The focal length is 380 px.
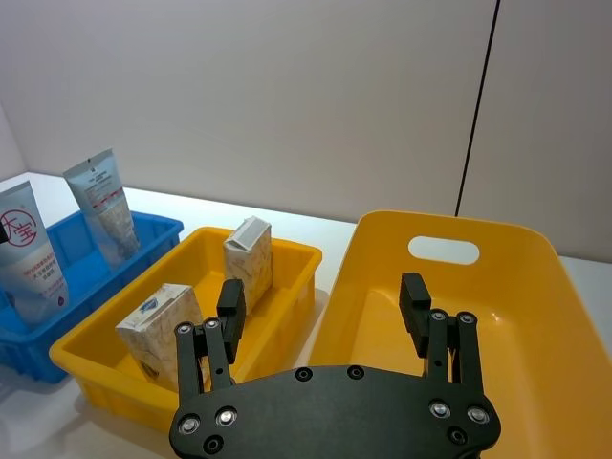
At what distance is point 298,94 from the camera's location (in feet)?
1.911

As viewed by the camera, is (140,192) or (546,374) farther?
(140,192)

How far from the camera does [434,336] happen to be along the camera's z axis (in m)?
0.147

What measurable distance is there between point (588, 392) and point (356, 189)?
0.425 metres

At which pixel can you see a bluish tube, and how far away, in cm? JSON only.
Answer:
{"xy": [102, 206], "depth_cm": 46.0}

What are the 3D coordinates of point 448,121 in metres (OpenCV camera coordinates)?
(0.201, -0.154, 0.536)

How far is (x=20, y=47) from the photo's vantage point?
69.7 centimetres

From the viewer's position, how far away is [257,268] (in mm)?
436

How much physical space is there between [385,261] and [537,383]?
7.99 inches

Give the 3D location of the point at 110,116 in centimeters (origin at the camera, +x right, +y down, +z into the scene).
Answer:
(-38.0, -21.8, 71.8)

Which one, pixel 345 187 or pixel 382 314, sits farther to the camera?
pixel 345 187

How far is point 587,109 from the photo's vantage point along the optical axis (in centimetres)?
47.0

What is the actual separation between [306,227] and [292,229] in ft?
0.081

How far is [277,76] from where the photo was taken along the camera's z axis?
0.577 metres

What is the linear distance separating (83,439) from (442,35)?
59.3cm

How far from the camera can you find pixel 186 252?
0.480 meters

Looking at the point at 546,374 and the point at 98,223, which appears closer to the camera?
the point at 546,374

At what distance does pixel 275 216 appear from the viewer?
68.2 cm
